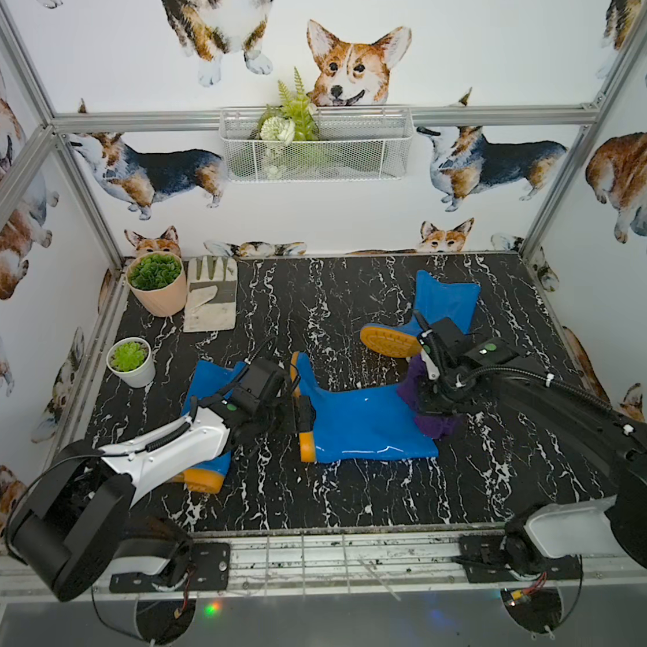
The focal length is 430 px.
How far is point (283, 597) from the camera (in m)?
0.739
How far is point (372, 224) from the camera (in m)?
1.206
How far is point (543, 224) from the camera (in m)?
1.171
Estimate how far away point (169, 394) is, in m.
0.975
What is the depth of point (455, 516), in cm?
80.9
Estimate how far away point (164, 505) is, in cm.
82.3
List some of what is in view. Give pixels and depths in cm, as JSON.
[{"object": "pink ribbed plant pot", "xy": [156, 280], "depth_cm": 104.3}, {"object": "fern with white flower", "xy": [288, 132], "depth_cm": 82.9}, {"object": "green moss in white pot", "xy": [126, 357], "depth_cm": 91.0}, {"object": "green plant in pink pot", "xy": [152, 272], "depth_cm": 104.2}, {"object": "small white plant pot", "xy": [130, 359], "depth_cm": 91.5}]
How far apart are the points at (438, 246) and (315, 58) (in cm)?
63.4
